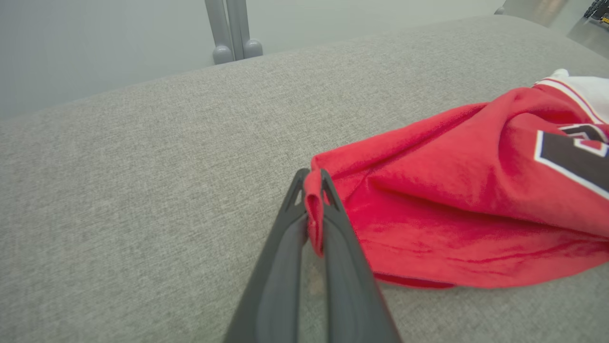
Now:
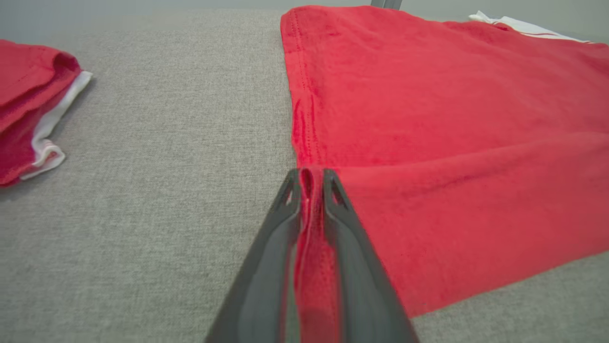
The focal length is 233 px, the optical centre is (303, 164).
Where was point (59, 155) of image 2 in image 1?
out of view
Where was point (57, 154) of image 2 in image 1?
out of view
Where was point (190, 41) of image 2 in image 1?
out of view
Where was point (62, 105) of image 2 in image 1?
out of view
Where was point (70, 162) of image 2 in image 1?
out of view
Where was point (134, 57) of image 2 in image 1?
out of view
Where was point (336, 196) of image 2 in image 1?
on the gripper
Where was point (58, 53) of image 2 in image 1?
out of view
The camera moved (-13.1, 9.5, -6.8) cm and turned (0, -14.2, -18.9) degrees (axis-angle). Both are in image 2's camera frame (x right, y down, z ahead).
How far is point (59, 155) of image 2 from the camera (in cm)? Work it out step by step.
In image 1: out of view, so can't triangulate
Depth by eye: about 13.7 cm
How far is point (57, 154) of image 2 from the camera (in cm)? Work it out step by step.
In image 1: out of view, so can't triangulate
Depth by eye: about 13.7 cm
